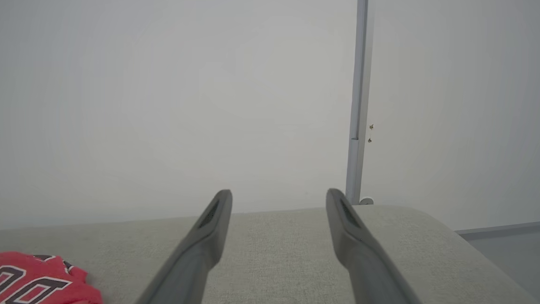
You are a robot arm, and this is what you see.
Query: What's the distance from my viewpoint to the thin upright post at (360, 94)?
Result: 63.2 centimetres
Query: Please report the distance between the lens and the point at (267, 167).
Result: 59.8 centimetres
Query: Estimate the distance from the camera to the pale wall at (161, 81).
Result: 52.4 centimetres
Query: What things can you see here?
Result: Red cloth with lettering, grey fabric-covered surface, pale wall, upright metal strip, two gripper fingers
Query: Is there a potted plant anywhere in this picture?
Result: No, there is no potted plant in view.
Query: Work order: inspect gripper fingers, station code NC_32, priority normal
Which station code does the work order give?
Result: NC_32
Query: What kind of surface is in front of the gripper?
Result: It is a grey, fabric-covered surface with a rounded corner, set against a pale wall.
